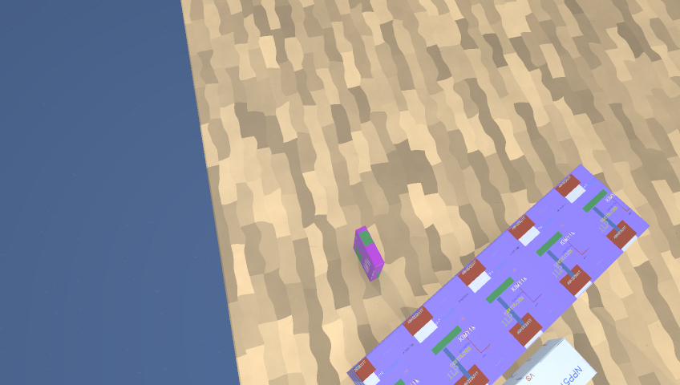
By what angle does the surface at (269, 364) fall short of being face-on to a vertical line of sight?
0 degrees
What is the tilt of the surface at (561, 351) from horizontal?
0 degrees
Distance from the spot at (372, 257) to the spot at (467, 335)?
6.1 inches
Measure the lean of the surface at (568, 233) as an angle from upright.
90 degrees
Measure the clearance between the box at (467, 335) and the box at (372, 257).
2.2 inches
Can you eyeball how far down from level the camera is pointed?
68 degrees
